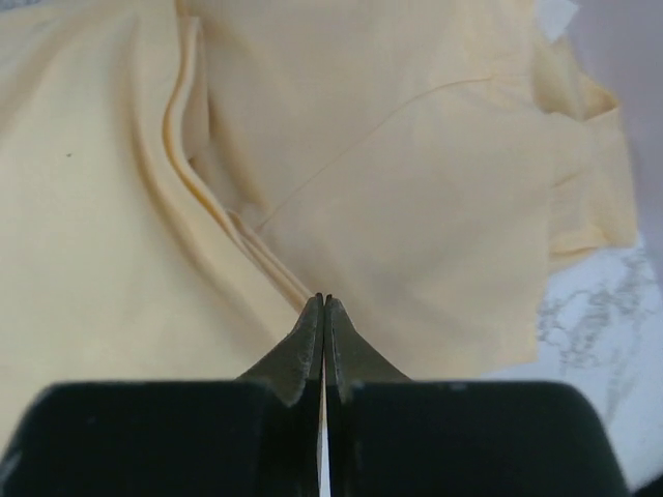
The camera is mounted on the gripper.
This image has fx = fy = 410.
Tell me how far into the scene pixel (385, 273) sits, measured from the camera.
0.255 m
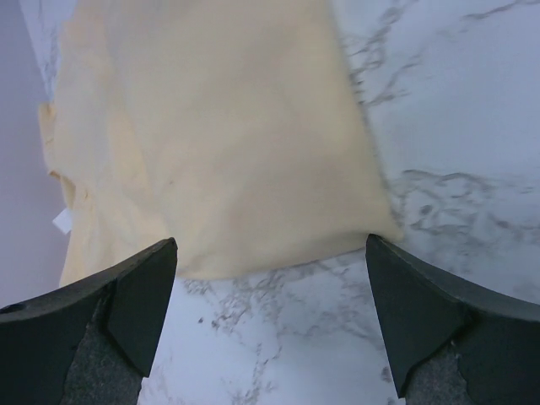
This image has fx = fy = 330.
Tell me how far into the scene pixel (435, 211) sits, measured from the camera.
0.140 m
